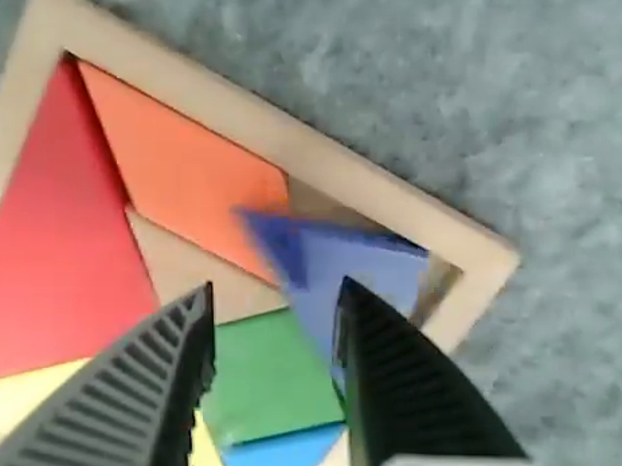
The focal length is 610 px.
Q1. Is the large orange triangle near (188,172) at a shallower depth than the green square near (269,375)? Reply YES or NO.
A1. YES.

